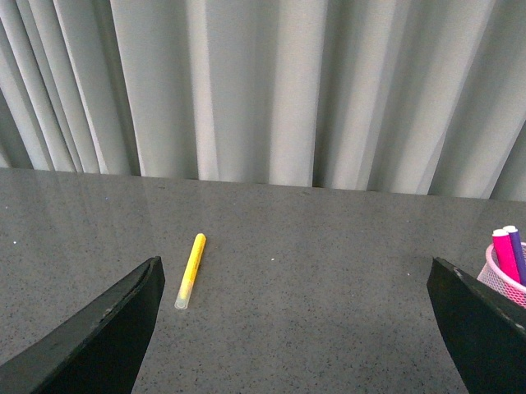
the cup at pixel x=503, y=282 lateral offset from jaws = 24.4 cm right
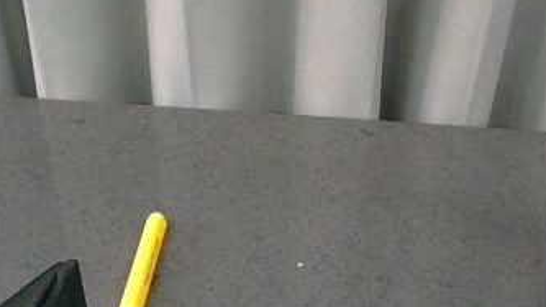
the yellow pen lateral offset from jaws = 10.5 cm left
